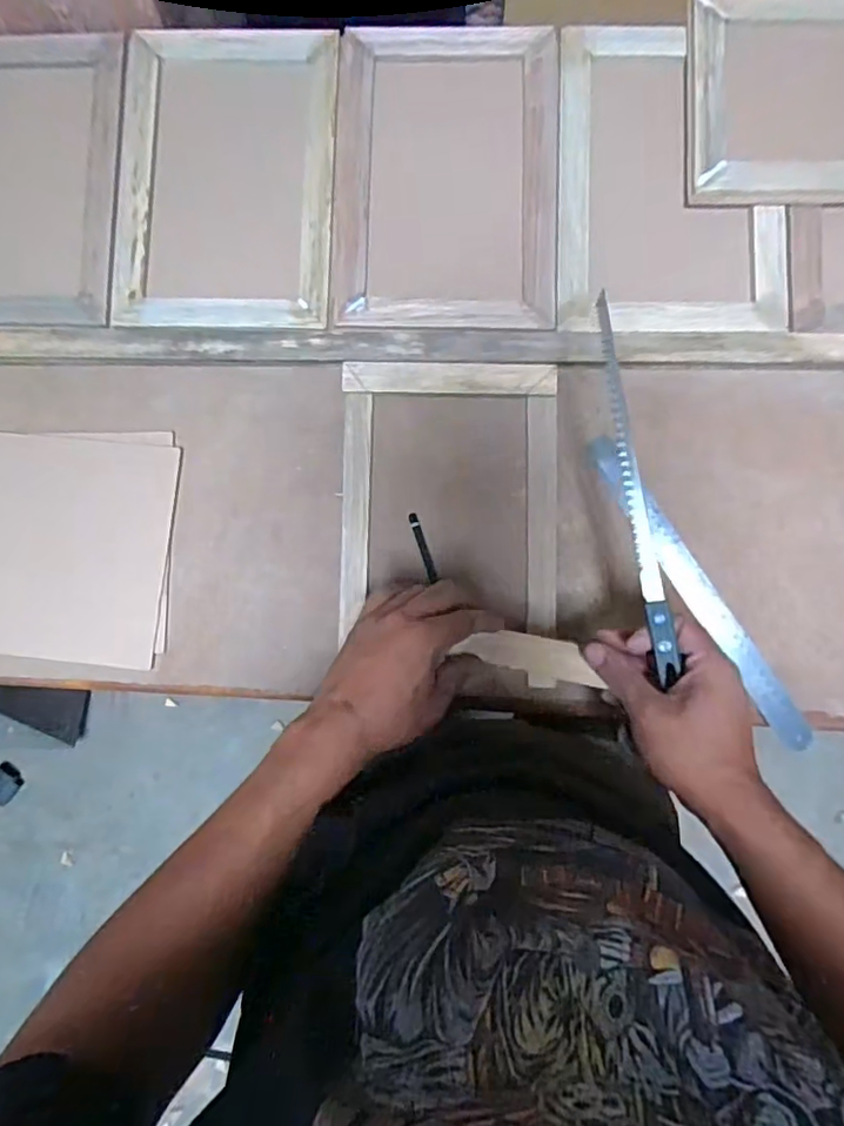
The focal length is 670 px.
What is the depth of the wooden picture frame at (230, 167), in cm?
64.1
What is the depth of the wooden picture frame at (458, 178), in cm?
63.5
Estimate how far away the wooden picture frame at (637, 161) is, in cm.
61.4
